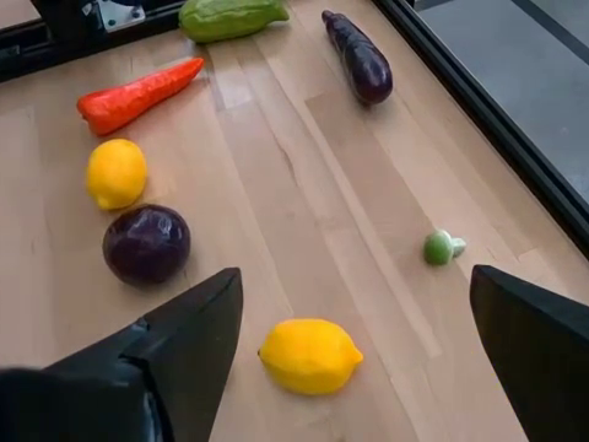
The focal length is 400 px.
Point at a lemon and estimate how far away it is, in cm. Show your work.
Pixel: (311, 354)
Edges: (278, 324), (342, 387)
Span in pixels = sqrt((342 - 278)**2 + (387 - 324)**2) = 90 px
Real span ~ 6.0 cm
Depth = focal length * real span / span in pixels = 400 * 6.0 / 90 = 26.7 cm
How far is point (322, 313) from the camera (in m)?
0.32
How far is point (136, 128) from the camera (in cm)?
43.9
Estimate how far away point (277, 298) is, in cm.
33.1
